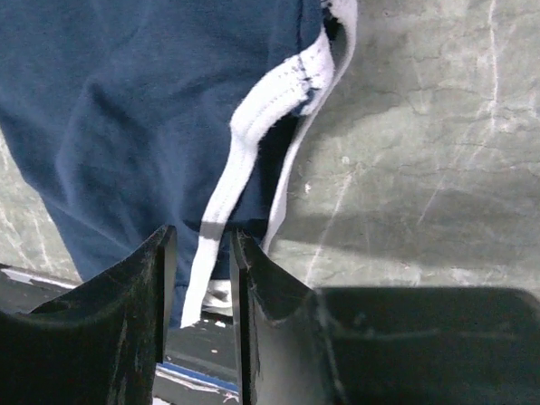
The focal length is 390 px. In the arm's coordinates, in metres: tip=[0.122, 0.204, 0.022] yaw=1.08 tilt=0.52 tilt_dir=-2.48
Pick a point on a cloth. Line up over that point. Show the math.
Cloth: pixel (154, 73)
Going straight down, the gripper lands at: (203, 235)
Offset right in the picture: about -0.016 m
Offset up in the picture: about 0.060 m
Picture right, in the arm's axes = (cos(yaw), sin(yaw)) = (cos(1.08), sin(1.08)) = (0.471, 0.882)
Picture up, in the arm's axes = (-sin(yaw), cos(yaw)) = (-0.882, 0.471)
Move = offset right * picture right + offset up * picture up = -0.016 * (0.471, 0.882) + 0.060 * (-0.882, 0.471) = (-0.060, 0.014) m
Goal = tip + move = (0.122, 0.204) + (-0.060, 0.014) = (0.062, 0.218) m
Length of the move = sqrt((-0.060)^2 + 0.014^2) = 0.062 m
Already lined up (within 0.02 m)? 0.062 >= 0.02, so no
